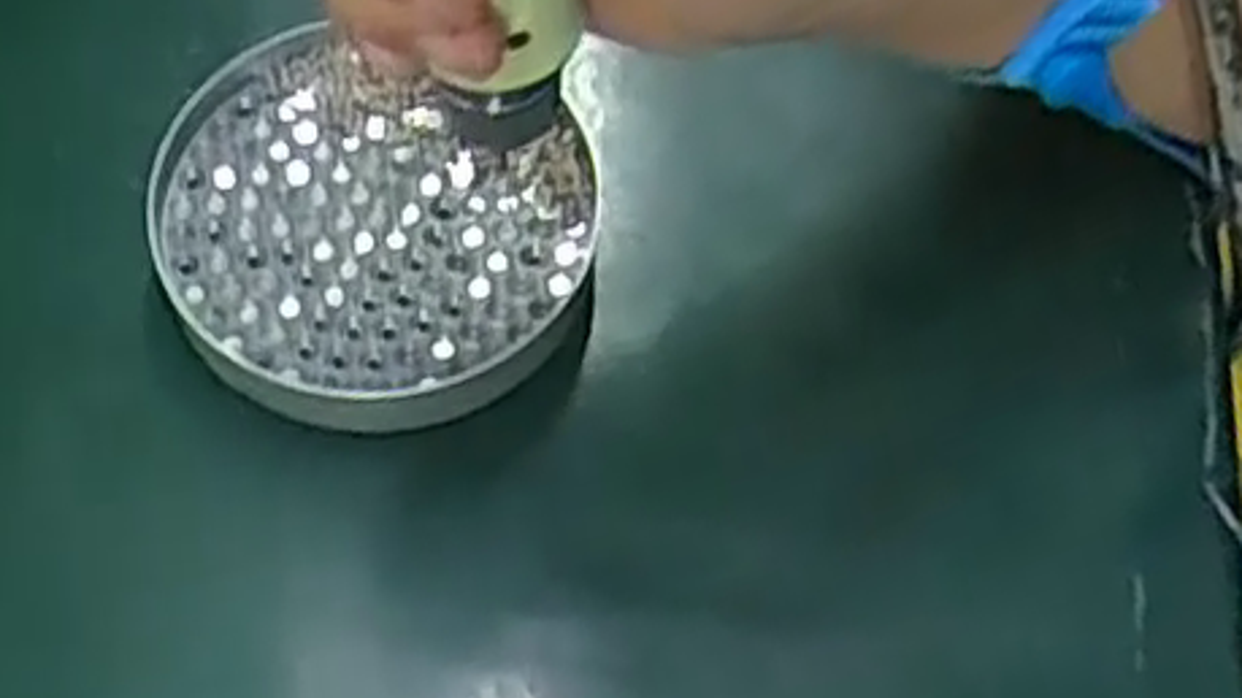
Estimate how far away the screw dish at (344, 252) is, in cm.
42.7
